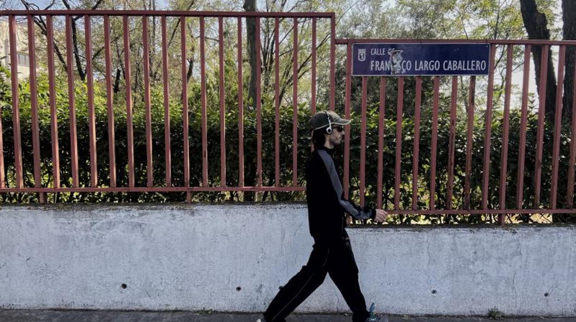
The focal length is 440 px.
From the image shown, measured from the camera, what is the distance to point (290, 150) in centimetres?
390

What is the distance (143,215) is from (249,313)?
1.27 metres

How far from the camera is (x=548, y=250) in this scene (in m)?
3.82

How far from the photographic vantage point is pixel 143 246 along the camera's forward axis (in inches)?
150

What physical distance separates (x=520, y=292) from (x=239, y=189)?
2.65 m

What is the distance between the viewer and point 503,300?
3.88 meters

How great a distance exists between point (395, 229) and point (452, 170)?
0.71m

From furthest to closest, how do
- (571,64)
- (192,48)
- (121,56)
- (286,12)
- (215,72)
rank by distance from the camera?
(121,56)
(192,48)
(215,72)
(571,64)
(286,12)

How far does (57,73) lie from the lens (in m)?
14.5

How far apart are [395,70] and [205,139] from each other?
172 cm

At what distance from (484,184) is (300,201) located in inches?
63.1

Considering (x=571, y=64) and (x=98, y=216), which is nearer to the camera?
(x=98, y=216)

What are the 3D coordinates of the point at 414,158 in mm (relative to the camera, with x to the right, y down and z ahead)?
(1087, -26, 3771)

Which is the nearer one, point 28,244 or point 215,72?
point 28,244

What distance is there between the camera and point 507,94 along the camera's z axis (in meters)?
3.76

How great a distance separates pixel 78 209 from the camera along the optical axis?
383 centimetres

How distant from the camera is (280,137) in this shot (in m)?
3.88

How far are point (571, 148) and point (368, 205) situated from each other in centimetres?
184

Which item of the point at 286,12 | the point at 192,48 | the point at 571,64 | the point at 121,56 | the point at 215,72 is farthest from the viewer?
the point at 121,56

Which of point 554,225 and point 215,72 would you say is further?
point 215,72

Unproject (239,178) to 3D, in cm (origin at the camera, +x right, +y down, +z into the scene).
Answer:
(-42, 15, 380)

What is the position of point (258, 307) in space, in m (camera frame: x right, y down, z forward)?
(-0.26, 1.30, 3.88)

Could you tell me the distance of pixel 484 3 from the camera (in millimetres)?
18109
